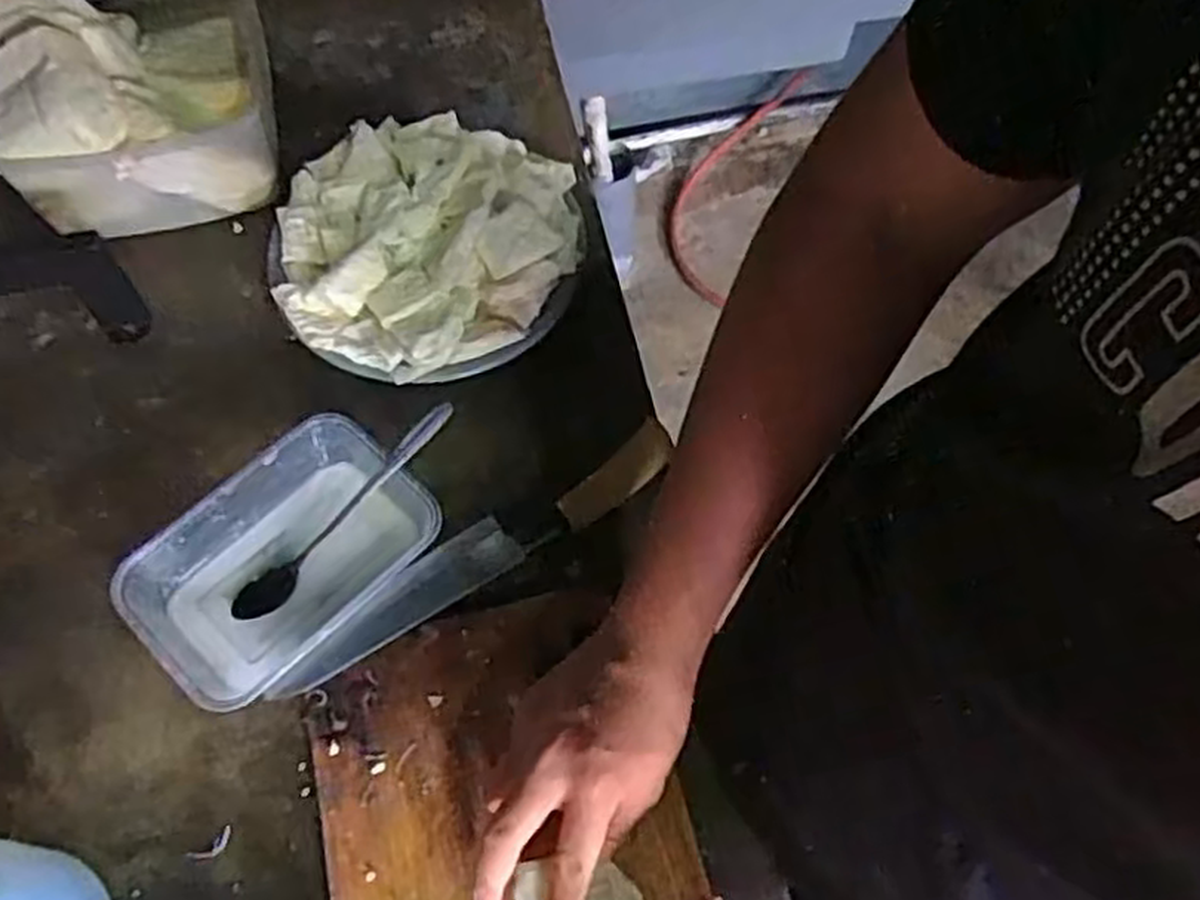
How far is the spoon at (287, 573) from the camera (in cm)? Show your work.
Opposite edges: (234, 618), (453, 413)
Physical span across the line of sight ≈ 18.4 cm
Apparent span = √((453 - 234)² + (618 - 413)²) = 300 px
Focal length ≈ 930 px
Distance = focal length × physical span / apparent span = 930 × 18.4 / 300 = 57.0 cm
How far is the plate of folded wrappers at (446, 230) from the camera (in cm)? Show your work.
Opposite edges: (270, 242), (583, 242)
Physical span across the line of sight ≈ 21.9 cm
Apparent span = 583 - 270 = 313 px
Distance = focal length × physical span / apparent span = 930 × 21.9 / 313 = 65.1 cm
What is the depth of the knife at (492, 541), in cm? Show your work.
Opposite edges: (270, 688), (672, 444)
Physical span across the line of sight ≈ 28.5 cm
Apparent span = √((672 - 270)² + (688 - 444)²) = 470 px
Distance = focal length × physical span / apparent span = 930 × 28.5 / 470 = 56.4 cm
